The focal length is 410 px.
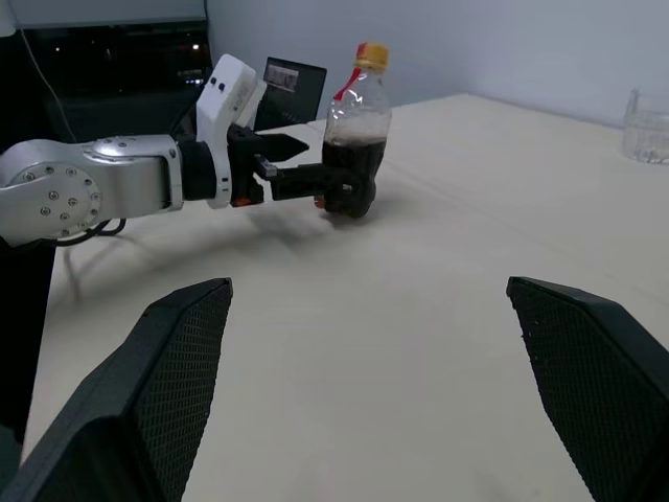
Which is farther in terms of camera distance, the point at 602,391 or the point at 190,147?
the point at 190,147

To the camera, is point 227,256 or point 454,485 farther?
point 227,256

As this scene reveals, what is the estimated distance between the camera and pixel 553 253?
357 millimetres

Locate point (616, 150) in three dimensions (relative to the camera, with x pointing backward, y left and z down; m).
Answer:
(-0.562, -0.398, -0.144)

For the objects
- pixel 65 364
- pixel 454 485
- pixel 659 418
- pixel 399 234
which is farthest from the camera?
pixel 399 234

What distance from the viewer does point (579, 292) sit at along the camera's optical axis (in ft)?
0.264

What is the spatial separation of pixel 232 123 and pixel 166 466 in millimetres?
312

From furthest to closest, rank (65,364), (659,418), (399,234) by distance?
(399,234), (65,364), (659,418)

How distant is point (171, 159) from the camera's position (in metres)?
0.312

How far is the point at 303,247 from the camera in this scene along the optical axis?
1.246 feet

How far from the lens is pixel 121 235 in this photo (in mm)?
409

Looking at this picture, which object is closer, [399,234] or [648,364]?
[648,364]

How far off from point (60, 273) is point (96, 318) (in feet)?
0.278

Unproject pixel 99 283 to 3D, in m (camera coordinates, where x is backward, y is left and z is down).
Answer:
(-0.343, 0.191, 0.025)

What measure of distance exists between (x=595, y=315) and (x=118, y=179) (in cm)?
30.5

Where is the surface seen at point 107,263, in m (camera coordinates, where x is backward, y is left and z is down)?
(-0.369, 0.198, 0.008)

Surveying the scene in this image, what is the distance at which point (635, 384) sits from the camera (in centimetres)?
6.2

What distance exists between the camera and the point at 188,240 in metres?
0.398

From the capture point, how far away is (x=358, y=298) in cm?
31.5

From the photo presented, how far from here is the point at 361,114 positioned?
365 millimetres

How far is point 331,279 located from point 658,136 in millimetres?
489

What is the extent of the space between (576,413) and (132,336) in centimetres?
8.2

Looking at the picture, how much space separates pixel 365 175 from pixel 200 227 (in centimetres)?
17.4
